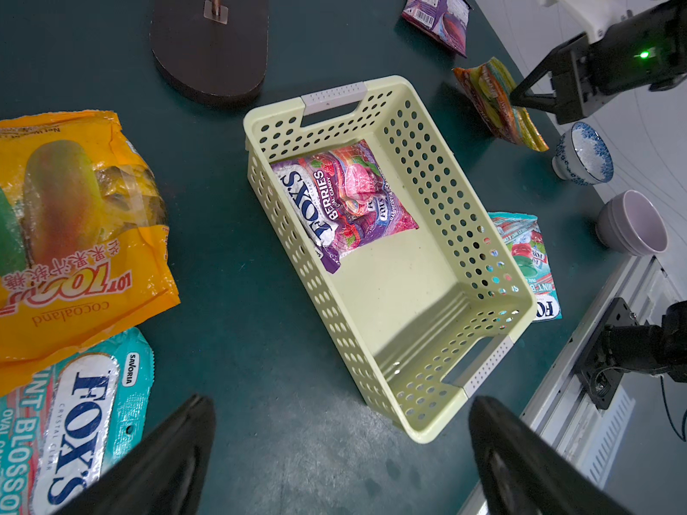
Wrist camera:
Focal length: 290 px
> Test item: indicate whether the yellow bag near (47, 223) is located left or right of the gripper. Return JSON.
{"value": "left"}
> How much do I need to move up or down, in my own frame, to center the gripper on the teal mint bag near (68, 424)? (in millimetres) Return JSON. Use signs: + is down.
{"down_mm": 99}
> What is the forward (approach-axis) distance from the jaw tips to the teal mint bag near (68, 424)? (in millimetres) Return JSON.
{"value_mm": 61}
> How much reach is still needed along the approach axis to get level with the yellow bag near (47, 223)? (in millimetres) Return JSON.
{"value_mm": 120}
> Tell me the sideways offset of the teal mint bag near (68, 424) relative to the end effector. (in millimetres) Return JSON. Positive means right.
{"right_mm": -185}
